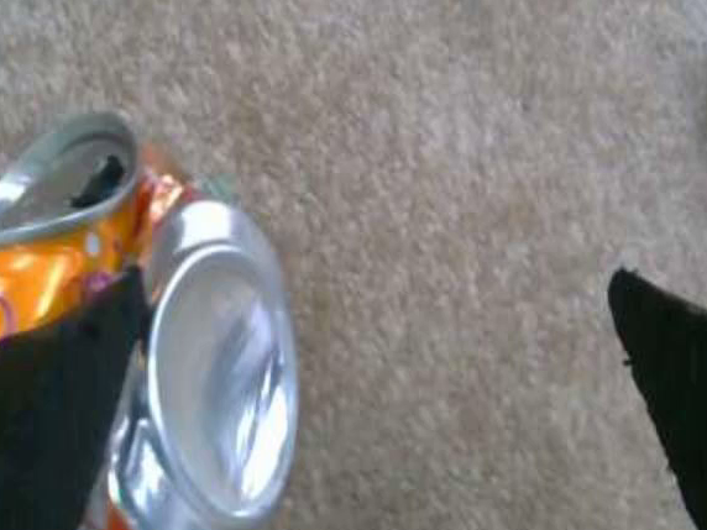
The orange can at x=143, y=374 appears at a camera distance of 5 inches.
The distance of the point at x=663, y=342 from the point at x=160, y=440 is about 4 inches.
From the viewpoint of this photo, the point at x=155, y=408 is 5 inches away.
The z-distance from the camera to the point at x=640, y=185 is 9 inches.
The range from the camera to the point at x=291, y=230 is 7 inches.
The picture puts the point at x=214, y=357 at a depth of 5 inches.
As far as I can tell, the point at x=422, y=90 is 8 inches from the camera.
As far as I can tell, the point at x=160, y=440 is 5 inches from the camera.
